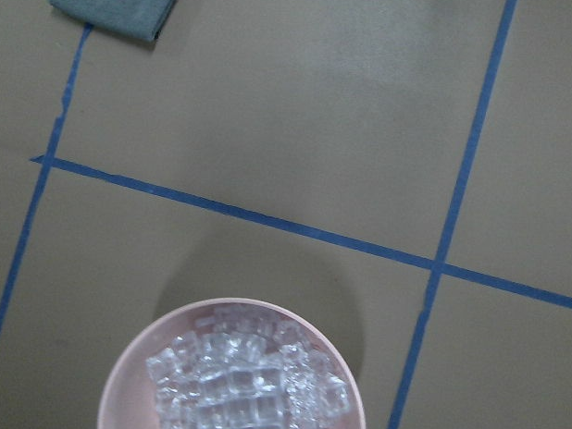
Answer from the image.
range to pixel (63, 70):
44 cm
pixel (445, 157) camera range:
41 cm
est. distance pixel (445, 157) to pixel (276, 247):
19 cm
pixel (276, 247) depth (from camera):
42 cm
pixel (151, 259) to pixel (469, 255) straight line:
31 cm
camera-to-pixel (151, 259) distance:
43 cm
